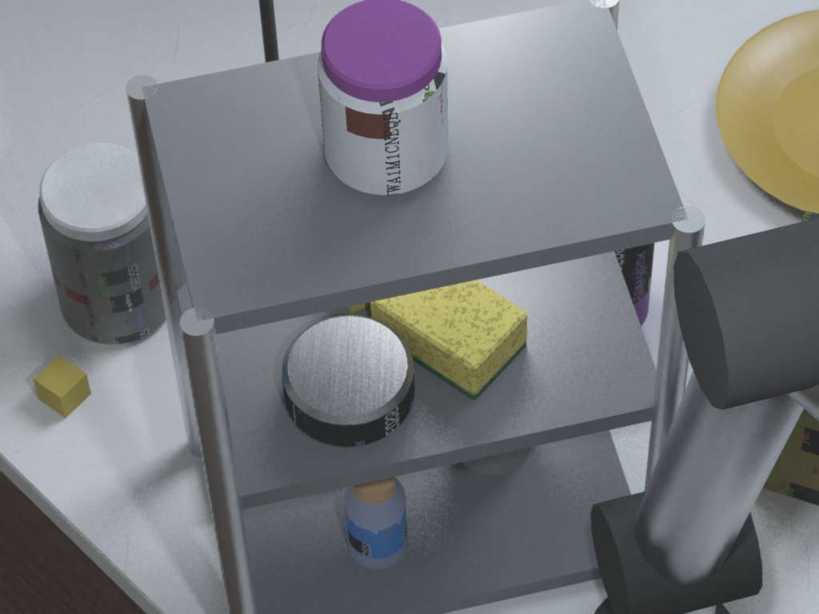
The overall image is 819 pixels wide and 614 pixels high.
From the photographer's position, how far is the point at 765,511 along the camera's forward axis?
1.889 metres

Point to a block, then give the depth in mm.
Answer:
[62,386], 1931 mm

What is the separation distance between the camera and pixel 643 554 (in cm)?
163.6

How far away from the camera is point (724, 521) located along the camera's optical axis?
1.528 m

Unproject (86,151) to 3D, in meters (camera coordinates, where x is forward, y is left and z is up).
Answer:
(1.907, 0.236, 0.114)

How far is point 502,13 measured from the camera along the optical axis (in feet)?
7.115

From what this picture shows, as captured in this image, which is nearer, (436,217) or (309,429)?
(436,217)

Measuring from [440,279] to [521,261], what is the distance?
0.049m

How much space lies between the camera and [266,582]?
6.055 ft

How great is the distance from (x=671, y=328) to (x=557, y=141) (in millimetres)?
140

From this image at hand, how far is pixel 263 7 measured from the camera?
1820 mm

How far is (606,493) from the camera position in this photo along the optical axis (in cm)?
188.1

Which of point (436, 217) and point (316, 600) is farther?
point (316, 600)

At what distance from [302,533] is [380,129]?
47.2 cm

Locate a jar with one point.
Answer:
(383, 97)

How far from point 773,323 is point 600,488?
0.637 m

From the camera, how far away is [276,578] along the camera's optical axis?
184.7 cm

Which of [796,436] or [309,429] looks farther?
[796,436]

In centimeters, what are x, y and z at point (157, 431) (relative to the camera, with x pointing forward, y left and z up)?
(194.0, 18.7, -9.3)
